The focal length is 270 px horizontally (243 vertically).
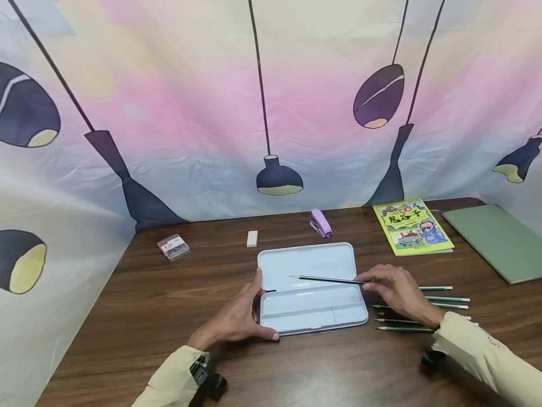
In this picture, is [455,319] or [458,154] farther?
[458,154]

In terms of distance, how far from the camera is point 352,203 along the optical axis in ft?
2.39

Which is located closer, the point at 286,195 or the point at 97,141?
the point at 97,141

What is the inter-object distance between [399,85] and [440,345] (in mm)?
482

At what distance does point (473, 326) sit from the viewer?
13.10 inches

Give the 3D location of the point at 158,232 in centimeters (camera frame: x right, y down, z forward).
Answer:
(-29.4, 8.5, 76.9)

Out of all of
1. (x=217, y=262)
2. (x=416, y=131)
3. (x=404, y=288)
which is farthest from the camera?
(x=217, y=262)

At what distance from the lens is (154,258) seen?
2.226ft

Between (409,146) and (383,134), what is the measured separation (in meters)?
0.09

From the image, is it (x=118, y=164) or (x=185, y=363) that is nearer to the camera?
(x=185, y=363)

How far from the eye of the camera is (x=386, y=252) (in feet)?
1.98

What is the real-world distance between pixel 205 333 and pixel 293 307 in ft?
0.56

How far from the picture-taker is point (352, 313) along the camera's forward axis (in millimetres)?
487

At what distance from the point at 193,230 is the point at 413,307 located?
1.872ft

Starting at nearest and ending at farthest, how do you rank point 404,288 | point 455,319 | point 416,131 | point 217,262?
point 455,319 → point 404,288 → point 416,131 → point 217,262

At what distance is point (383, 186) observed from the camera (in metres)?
0.67

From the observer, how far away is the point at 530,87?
1.466 ft

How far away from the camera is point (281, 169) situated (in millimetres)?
612

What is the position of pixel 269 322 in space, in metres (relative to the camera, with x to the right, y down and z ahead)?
(0.000, 0.241, 0.495)

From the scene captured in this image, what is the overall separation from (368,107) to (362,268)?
1.247 ft

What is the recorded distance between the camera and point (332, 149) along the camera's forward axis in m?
0.55

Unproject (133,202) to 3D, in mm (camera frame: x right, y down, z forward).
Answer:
(-323, -4, 697)

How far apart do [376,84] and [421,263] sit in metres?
0.43
